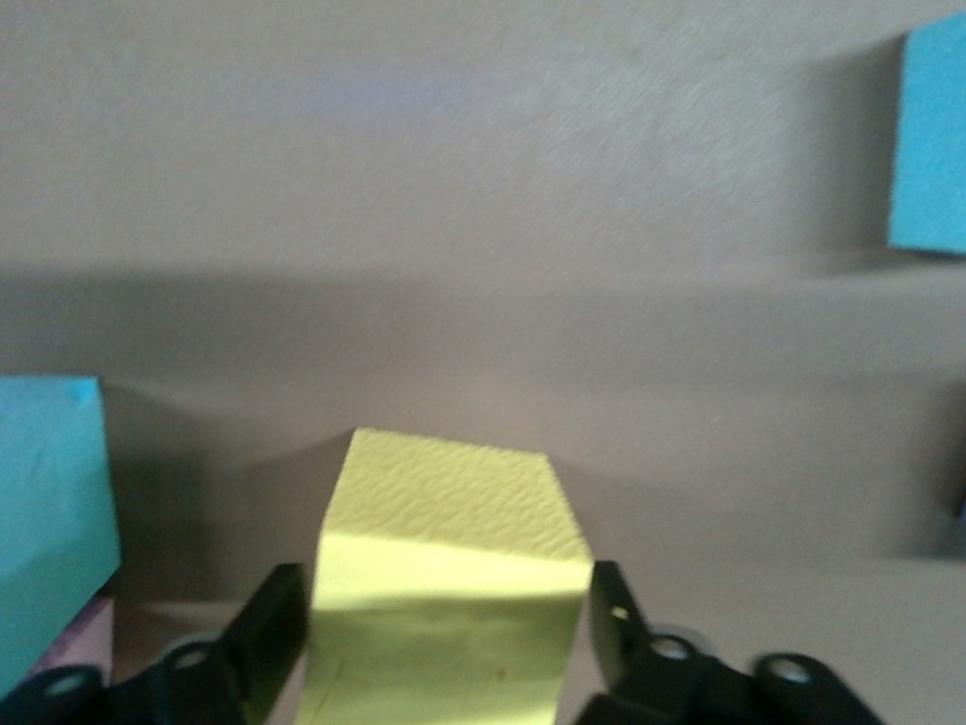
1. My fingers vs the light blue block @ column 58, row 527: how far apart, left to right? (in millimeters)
98 mm to the left
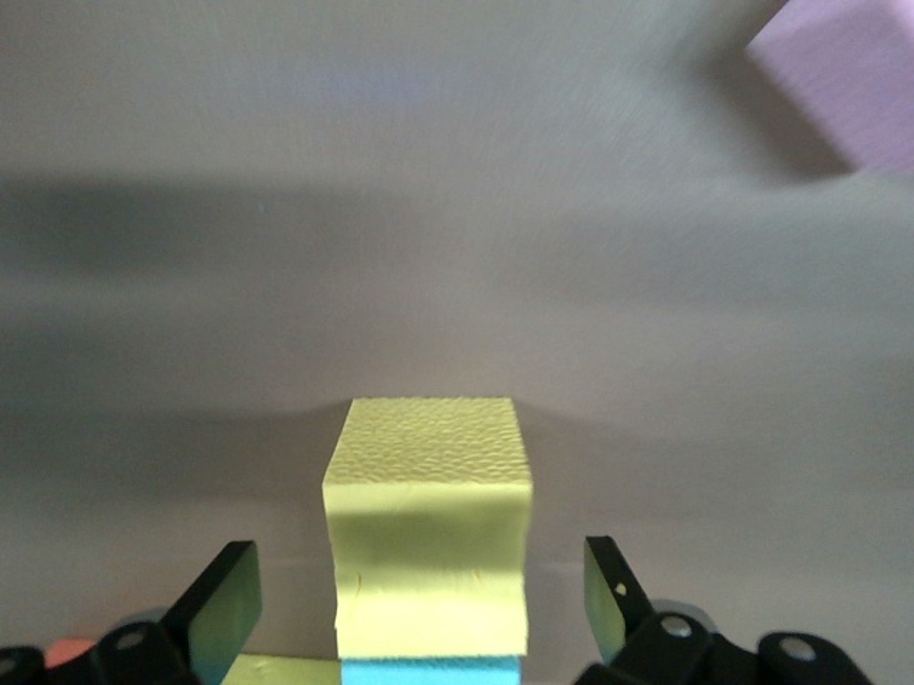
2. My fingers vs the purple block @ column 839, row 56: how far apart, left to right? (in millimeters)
133 mm to the right
